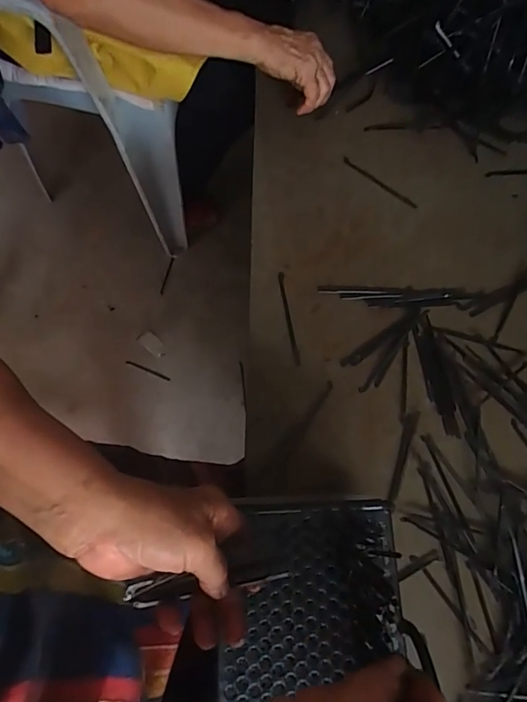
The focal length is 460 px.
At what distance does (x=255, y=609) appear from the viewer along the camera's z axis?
35.0 centimetres

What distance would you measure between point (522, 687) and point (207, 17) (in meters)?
0.739

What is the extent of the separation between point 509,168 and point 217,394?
654mm

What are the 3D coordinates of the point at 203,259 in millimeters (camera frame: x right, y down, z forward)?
(-142, -216, 1080)

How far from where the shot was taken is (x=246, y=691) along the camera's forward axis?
33.1 cm

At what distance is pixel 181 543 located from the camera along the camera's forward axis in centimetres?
27.3

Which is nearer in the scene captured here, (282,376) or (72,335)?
(282,376)

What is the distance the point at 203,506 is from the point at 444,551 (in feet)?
0.913

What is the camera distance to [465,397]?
502 mm

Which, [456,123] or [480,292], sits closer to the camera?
[480,292]

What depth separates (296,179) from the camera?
558 millimetres

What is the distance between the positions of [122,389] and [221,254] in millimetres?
379

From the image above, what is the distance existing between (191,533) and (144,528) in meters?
0.029

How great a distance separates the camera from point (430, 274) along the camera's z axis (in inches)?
21.54

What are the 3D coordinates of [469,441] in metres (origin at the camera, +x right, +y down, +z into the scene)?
(0.219, 0.096, 0.487)

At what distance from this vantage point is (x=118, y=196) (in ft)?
3.519

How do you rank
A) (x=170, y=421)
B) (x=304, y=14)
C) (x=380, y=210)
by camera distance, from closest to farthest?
(x=380, y=210) < (x=304, y=14) < (x=170, y=421)

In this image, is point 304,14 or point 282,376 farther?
point 304,14

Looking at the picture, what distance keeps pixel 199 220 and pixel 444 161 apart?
609mm

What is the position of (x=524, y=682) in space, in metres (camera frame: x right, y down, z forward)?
(0.232, 0.295, 0.409)

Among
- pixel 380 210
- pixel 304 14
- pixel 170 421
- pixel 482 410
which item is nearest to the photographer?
pixel 482 410

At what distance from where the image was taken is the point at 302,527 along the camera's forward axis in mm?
371

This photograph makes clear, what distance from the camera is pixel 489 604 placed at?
437 mm
